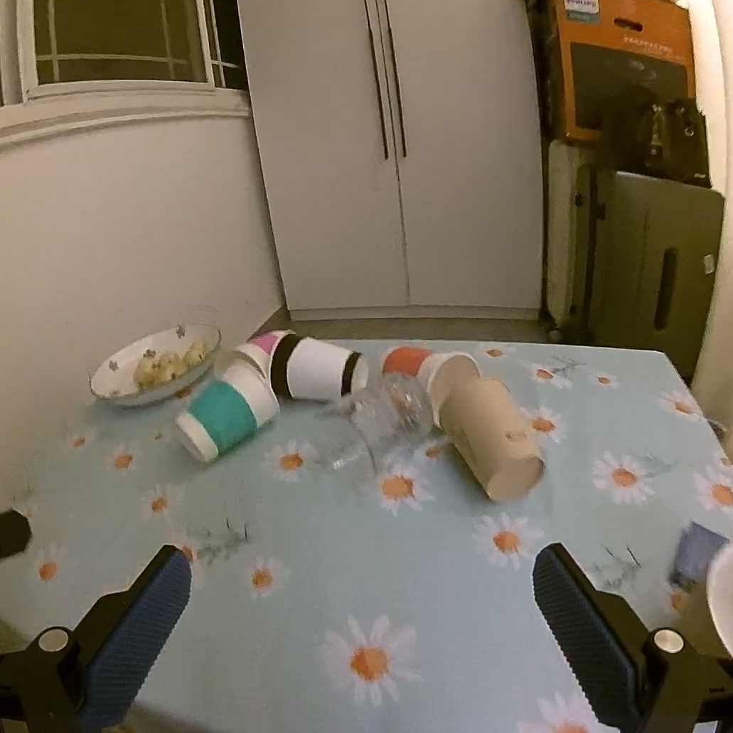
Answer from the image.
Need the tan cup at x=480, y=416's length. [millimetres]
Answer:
106 mm end to end.
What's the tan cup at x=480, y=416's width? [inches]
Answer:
About 2 in.
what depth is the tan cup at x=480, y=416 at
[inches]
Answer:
The tan cup at x=480, y=416 sits about 13 in away.
